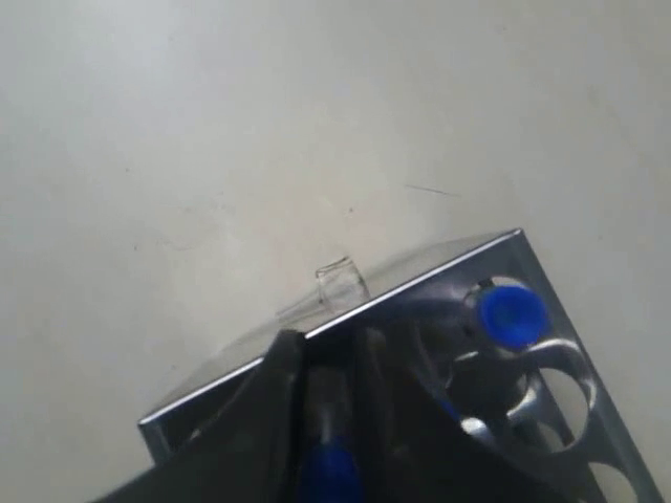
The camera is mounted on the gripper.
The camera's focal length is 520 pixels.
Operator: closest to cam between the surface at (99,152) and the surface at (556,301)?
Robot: the surface at (556,301)
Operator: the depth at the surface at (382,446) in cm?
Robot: about 7.7cm
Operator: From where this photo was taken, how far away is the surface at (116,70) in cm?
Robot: about 22.6cm
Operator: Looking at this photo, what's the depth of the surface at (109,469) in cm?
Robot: about 20.4cm
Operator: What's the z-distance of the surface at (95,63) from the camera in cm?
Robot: about 22.6cm
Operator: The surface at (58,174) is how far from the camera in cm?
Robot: about 21.8cm
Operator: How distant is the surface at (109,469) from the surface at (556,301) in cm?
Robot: about 17.8cm
